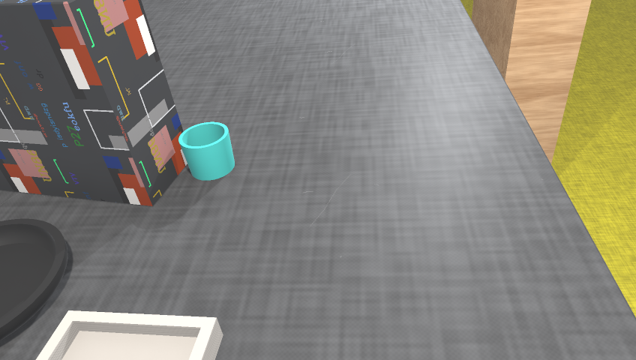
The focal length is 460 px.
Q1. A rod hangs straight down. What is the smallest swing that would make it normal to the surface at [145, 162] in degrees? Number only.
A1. 90

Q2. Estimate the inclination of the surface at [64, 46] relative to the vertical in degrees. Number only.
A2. 0

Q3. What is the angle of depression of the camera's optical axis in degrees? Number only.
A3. 37

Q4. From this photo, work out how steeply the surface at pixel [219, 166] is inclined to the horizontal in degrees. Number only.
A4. 87

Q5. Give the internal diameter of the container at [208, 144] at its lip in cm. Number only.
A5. 3.0

